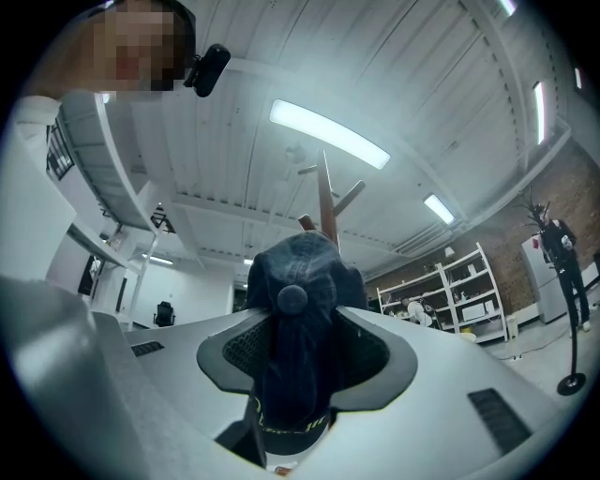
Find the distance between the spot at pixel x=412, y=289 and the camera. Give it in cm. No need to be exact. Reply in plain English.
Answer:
The depth is 304 centimetres.
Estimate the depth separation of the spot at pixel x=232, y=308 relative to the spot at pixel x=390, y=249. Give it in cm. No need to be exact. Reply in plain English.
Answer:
67 centimetres more distance.
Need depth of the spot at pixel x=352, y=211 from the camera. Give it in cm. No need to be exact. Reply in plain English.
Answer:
Maybe 240 centimetres.
